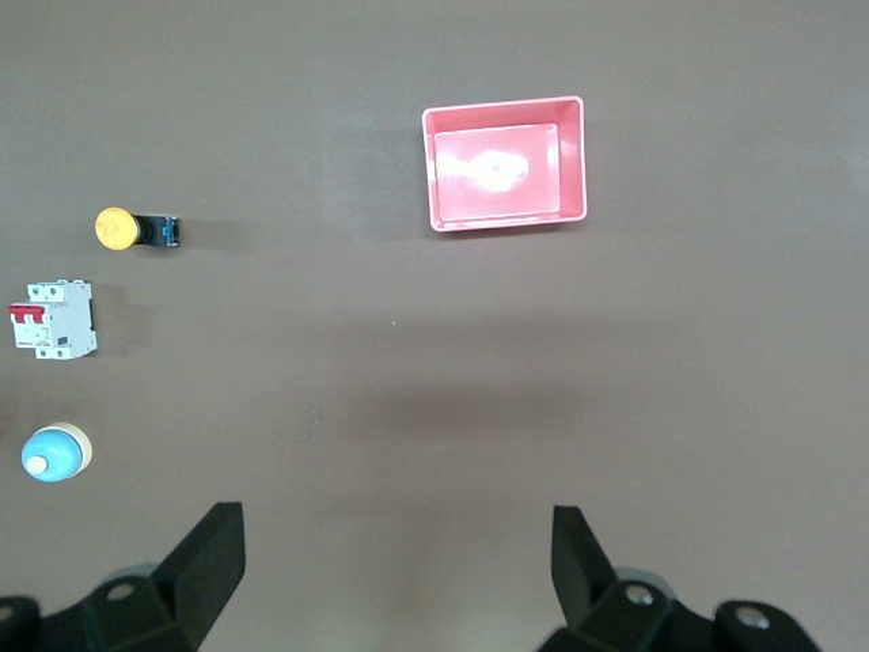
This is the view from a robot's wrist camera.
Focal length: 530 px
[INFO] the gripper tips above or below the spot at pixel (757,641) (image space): Above.
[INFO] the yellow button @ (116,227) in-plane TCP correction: Left by 11.1 in and up by 4.5 in.
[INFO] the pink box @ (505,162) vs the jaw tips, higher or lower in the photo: Higher.
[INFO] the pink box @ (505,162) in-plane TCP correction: Right by 3.3 in and up by 7.3 in.
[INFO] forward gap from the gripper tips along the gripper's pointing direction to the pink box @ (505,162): 15.6 in.
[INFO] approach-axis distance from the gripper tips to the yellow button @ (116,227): 13.1 in.
